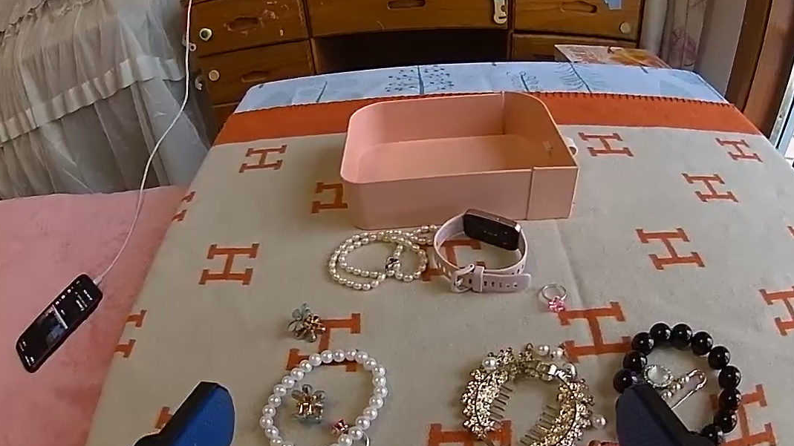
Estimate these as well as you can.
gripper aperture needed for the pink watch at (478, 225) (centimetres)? 6.9cm
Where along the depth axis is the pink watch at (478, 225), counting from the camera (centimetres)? 32.8cm
